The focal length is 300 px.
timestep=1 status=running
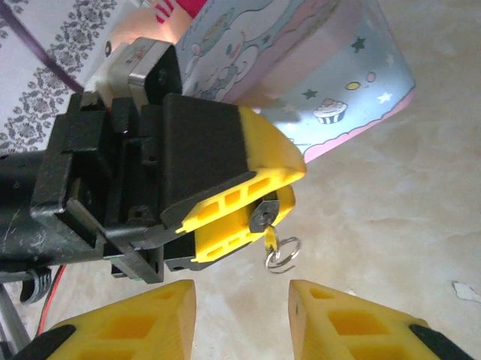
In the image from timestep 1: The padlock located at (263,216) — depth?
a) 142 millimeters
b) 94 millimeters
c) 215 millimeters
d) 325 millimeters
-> a
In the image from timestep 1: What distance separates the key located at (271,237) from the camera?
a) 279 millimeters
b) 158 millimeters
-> b
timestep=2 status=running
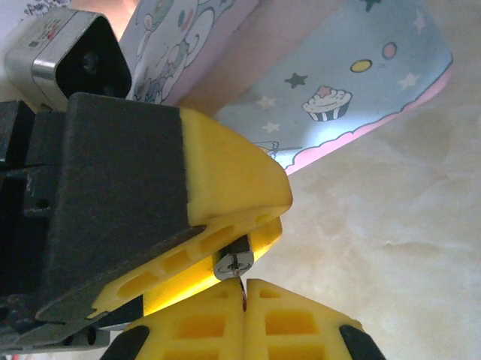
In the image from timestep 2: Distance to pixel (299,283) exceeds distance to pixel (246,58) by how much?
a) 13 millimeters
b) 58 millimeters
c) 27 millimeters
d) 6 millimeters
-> b
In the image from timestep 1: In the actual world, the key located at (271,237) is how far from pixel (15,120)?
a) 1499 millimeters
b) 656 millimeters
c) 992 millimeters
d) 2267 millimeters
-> b
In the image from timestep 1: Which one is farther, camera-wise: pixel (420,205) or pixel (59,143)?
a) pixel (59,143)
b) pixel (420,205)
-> b
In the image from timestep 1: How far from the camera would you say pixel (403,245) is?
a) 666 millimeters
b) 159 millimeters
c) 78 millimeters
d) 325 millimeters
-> b
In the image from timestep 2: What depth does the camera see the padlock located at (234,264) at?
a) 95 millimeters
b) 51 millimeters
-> a
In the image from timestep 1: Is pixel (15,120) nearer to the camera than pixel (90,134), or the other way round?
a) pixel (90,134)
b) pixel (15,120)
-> a
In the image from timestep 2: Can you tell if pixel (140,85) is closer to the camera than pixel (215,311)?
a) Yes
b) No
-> b
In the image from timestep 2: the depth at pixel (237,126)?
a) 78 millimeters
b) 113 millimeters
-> b
